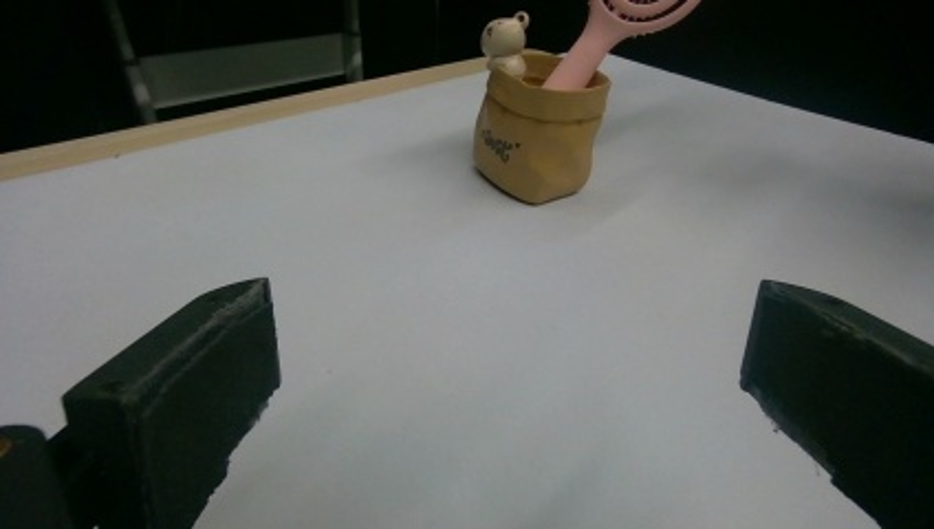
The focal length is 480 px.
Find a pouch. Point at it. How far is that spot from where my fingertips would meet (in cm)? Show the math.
Where the fingertips would meet: pixel (507, 296), depth ≈ 11.4 cm
Pouch: pixel (536, 126), depth ≈ 28.6 cm
Forward = object depth − fingertip depth = 28.6 − 11.4 = 17.2 cm
Right of the fingertips ≈ 3.2 cm
Down from the fingertips ≈ -9.0 cm
Total distance = √(forward² + right² + down²) = √(17.2² + 3.2² + (-9.0)²) = 19.7 cm
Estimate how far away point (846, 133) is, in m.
0.494
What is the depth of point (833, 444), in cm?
6.7
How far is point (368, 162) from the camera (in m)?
0.351
